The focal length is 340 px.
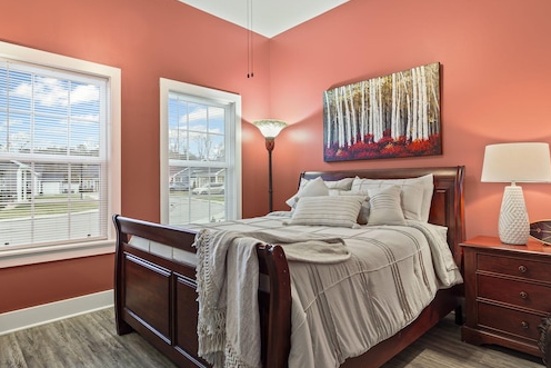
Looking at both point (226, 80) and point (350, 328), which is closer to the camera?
point (350, 328)

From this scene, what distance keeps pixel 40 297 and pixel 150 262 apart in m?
1.34

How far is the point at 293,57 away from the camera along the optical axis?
4380 mm

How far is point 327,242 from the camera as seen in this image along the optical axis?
6.02ft

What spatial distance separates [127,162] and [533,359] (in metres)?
3.53

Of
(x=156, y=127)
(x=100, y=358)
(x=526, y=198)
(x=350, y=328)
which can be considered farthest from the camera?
(x=156, y=127)

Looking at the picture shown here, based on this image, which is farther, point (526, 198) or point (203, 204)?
point (203, 204)

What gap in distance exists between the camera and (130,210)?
3276 millimetres

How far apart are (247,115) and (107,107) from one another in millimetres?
1786

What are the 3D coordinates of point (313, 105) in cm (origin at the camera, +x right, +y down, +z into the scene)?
(46, -98, 417)

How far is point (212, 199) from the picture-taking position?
4.09 m

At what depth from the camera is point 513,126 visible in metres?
2.77

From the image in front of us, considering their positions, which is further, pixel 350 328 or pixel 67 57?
pixel 67 57

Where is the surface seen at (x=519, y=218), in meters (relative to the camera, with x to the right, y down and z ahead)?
(1.67, 0.23, 2.46)

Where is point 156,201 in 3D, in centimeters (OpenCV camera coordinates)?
(-126, 18, 346)

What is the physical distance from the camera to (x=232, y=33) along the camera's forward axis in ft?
13.7

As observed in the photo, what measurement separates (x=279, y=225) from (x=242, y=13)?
2668 millimetres

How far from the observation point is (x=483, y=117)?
2.92 m

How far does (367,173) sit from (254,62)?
2.18 m

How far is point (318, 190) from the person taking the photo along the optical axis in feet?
11.0

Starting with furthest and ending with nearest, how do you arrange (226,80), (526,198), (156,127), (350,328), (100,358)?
(226,80), (156,127), (526,198), (100,358), (350,328)

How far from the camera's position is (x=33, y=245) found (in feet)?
8.90

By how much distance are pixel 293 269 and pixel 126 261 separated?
62.7 inches
